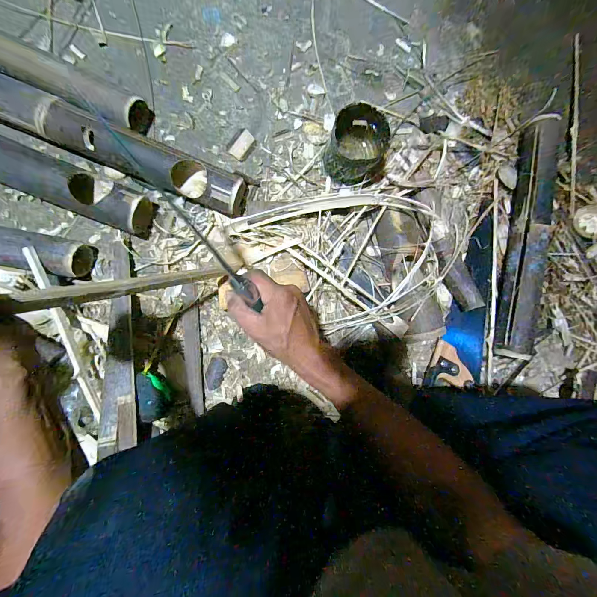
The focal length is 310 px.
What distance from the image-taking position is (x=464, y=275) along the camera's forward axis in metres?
0.594

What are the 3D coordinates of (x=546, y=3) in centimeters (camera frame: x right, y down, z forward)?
(53.8, -64.0, 66.8)

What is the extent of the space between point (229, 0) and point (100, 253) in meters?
0.557

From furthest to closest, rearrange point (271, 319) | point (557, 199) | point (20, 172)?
point (557, 199), point (20, 172), point (271, 319)

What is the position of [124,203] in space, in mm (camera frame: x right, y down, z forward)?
(-292, -159, 516)

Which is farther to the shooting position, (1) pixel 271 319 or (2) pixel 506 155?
(2) pixel 506 155

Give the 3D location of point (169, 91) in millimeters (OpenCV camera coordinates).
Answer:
(-250, -400, 595)

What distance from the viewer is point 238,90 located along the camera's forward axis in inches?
24.04

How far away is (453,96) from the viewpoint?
2.127ft

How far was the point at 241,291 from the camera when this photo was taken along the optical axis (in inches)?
13.98

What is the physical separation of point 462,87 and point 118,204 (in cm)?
72.6

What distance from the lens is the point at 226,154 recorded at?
60.5 cm

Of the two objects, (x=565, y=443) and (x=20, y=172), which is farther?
(x=565, y=443)

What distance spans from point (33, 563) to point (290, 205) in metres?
0.614

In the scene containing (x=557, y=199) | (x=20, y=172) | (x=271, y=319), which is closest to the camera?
(x=271, y=319)

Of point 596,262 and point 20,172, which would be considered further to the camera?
point 596,262

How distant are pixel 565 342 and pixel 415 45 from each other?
2.320 feet

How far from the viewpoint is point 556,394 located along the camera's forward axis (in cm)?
65.6

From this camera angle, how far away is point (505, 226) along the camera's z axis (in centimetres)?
64.7

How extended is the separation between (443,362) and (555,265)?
324 mm

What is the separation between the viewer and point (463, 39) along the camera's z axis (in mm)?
661

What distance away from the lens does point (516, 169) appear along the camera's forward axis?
2.099ft

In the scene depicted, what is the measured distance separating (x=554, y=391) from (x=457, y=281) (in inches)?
13.33
